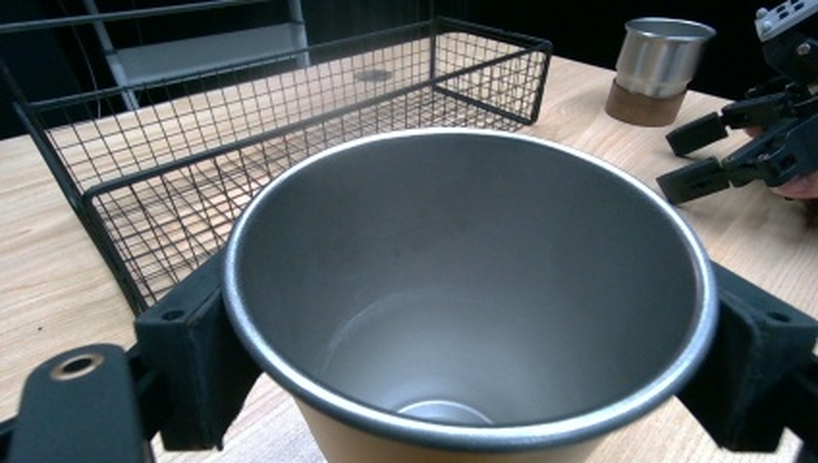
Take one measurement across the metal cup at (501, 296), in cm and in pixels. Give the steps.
Actual span ≈ 7.3 cm
Opposite edges: (226, 296), (716, 296)
Apparent span = 716 - 226 = 490 px
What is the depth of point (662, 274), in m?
0.08
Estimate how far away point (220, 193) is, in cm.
31.7
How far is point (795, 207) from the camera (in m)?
0.31
